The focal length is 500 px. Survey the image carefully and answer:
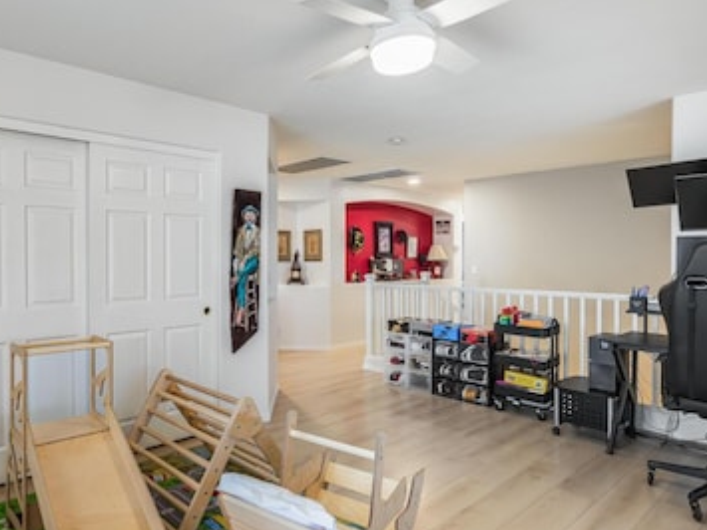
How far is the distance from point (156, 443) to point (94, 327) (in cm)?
86

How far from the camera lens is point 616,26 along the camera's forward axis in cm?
261

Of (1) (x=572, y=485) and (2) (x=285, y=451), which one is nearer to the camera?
(2) (x=285, y=451)

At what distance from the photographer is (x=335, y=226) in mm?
7204

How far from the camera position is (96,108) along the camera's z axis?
2811 mm

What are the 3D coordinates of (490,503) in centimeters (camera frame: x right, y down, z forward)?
(69, 126, 280)

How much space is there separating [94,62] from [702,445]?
15.2ft

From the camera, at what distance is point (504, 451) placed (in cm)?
354

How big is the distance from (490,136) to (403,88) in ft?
5.62

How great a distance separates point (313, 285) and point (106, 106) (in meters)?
4.58

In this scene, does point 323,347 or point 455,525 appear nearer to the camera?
point 455,525

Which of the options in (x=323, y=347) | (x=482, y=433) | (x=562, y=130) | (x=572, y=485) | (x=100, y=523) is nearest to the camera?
(x=100, y=523)

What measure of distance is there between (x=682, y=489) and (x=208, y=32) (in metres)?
3.59

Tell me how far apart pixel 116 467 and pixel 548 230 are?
6748 millimetres

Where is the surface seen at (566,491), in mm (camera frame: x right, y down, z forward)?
(1135, 1255, 2999)

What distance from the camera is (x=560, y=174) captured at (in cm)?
743

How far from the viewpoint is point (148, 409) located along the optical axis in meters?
2.51

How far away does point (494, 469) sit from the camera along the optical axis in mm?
3236

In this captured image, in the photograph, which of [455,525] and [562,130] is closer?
[455,525]

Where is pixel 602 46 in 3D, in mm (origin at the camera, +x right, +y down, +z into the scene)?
(1248, -1135, 2837)

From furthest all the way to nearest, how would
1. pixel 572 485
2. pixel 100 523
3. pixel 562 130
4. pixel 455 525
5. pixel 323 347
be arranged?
pixel 323 347 → pixel 562 130 → pixel 572 485 → pixel 455 525 → pixel 100 523

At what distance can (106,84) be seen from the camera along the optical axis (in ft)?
9.36

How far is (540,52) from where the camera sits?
9.44 feet
